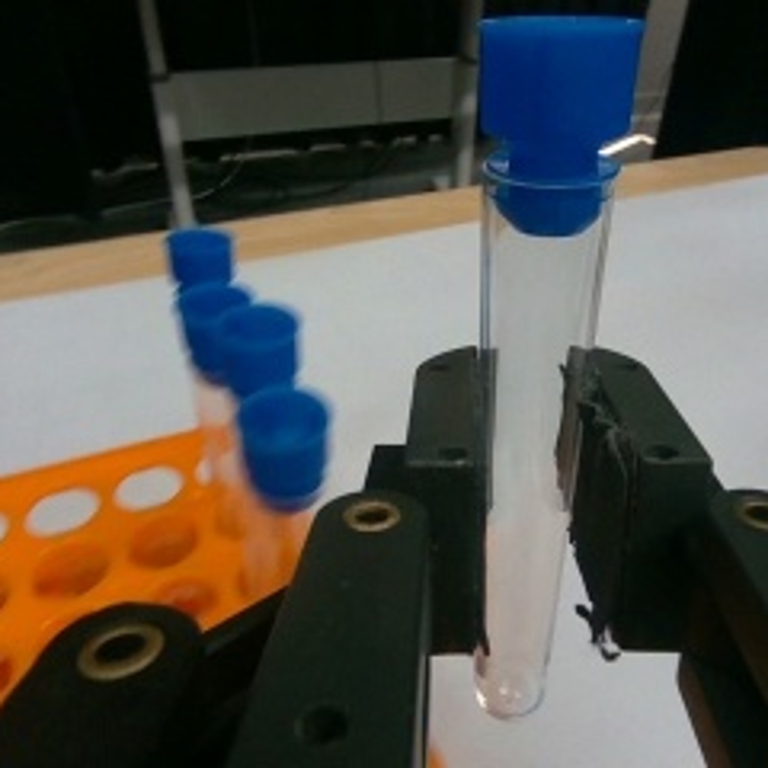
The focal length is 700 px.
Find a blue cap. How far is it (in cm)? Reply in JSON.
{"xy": [283, 414], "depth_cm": 12.1}
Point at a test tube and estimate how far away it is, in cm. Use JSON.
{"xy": [558, 62], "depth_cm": 5.7}
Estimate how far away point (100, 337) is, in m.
0.334
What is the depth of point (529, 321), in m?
0.072
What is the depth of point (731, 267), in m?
0.443
